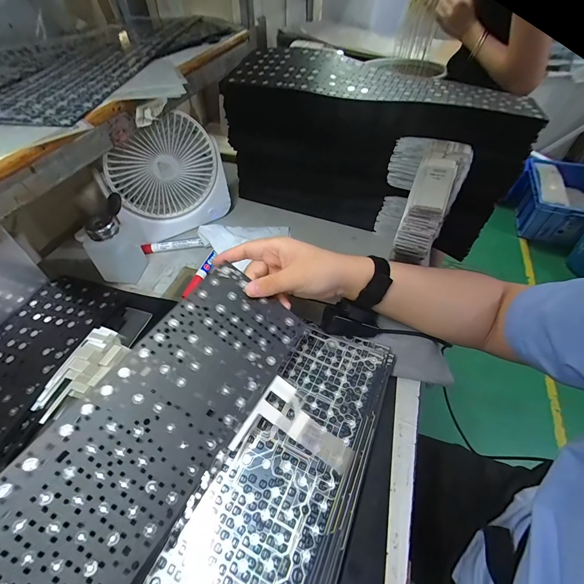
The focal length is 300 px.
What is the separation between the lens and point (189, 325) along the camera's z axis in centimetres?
30.8

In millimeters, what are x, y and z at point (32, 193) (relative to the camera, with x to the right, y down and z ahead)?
(-214, -82, 252)

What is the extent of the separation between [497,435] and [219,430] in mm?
1360

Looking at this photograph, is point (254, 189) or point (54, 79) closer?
point (54, 79)

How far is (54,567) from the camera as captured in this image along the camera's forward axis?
0.693 ft

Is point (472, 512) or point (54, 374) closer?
point (54, 374)

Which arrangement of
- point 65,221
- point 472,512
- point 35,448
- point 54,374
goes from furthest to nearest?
point 65,221, point 472,512, point 54,374, point 35,448

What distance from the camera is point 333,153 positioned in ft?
1.58

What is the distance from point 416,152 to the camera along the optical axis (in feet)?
1.35

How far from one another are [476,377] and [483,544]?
949 mm

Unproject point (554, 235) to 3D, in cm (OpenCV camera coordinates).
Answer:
(176.9, -37.9, 205.1)

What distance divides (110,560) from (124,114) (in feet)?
1.29

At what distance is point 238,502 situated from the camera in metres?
0.28

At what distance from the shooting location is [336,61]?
0.45 metres

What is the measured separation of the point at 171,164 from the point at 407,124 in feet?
1.15

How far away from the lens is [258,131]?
507 mm

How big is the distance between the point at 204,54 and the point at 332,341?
0.41 metres

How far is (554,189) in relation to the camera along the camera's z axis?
7.062 ft

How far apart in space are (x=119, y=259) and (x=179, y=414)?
297 millimetres

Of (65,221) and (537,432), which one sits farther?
(537,432)

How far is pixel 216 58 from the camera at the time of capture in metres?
0.43

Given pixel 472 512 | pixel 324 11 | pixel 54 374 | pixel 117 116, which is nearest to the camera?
pixel 117 116

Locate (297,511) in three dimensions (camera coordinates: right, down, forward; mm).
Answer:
(5, 199, 276)
